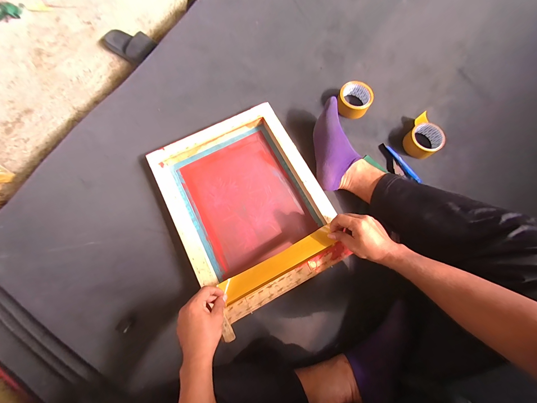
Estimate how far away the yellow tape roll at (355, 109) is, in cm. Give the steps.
Opposite edges: (355, 80), (355, 119)
Actual size ≈ 11.2 cm
Apparent size = 119 − 80 = 39 px
Focal length ≈ 230 px
Distance from the camera = focal length × actual size ÷ apparent size = 230 × 11.2 ÷ 39 = 66.1 cm
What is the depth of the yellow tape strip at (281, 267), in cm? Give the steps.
Opposite edges: (226, 300), (334, 240)
Actual size ≈ 28.4 cm
Apparent size = √((334 − 226)² + (300 − 240)²) = 124 px
Distance from the camera = focal length × actual size ÷ apparent size = 230 × 28.4 ÷ 124 = 52.7 cm
